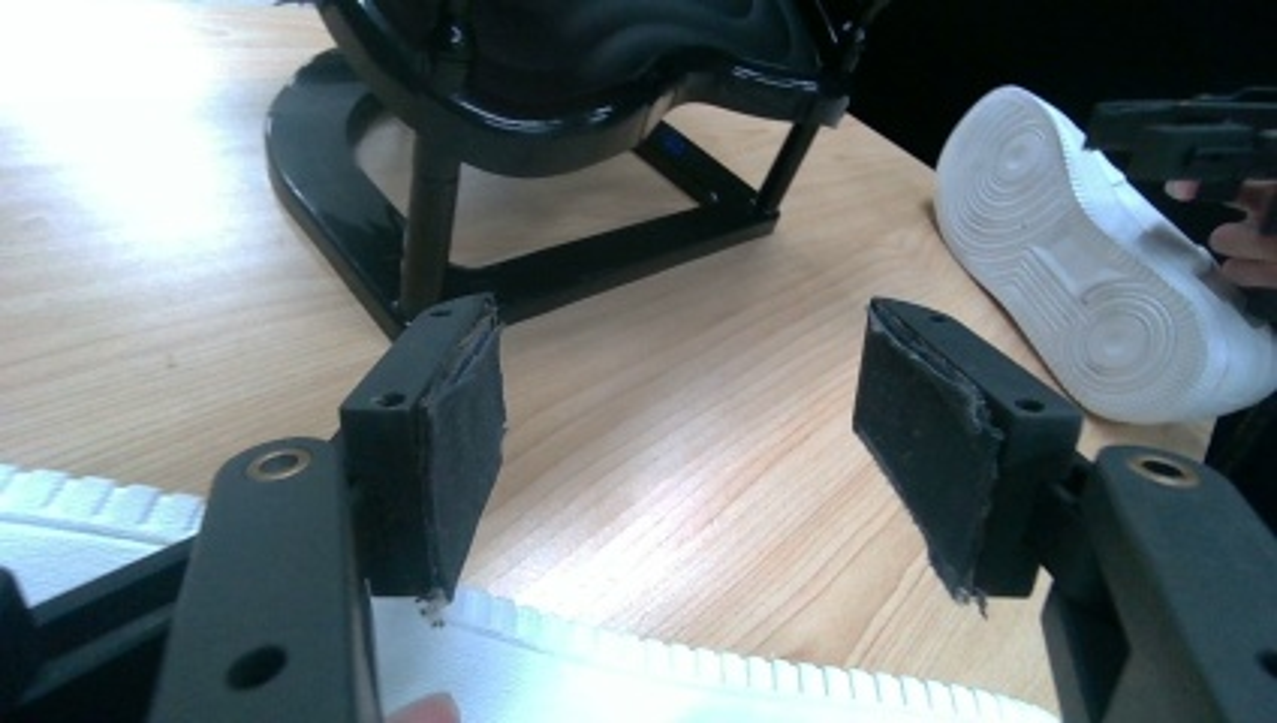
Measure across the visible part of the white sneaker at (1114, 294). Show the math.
Actual span: about 27.3 cm
Edge pixels: (967, 115), (1214, 415)
Apparent span = sqrt((1214 - 967)^2 + (415 - 115)^2) = 389 px
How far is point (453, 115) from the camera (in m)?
0.198
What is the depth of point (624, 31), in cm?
26.2
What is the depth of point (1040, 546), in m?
0.079
